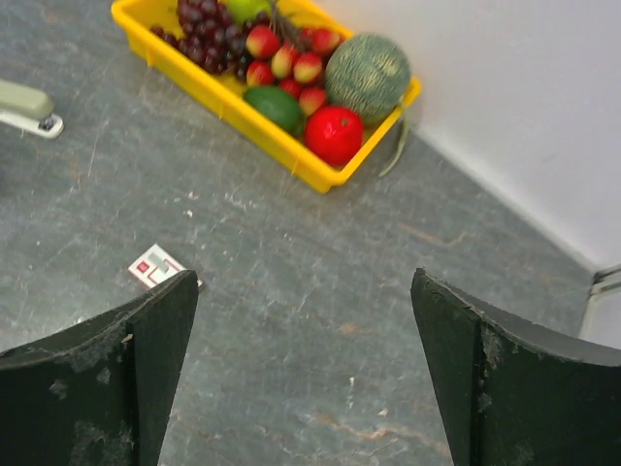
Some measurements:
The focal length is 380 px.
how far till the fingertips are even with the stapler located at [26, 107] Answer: Around 28.2 cm forward.
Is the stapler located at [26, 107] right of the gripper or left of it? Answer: It's left for the stapler located at [26, 107].
